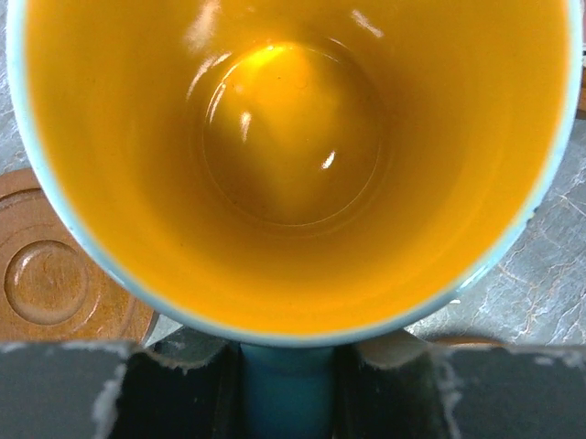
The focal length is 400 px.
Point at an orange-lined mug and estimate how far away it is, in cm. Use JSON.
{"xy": [294, 151], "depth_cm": 14.6}
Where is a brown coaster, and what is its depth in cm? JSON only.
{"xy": [16, 287], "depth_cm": 18.9}
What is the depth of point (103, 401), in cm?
3.1
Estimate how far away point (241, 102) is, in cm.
14.5
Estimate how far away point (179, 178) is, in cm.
11.5
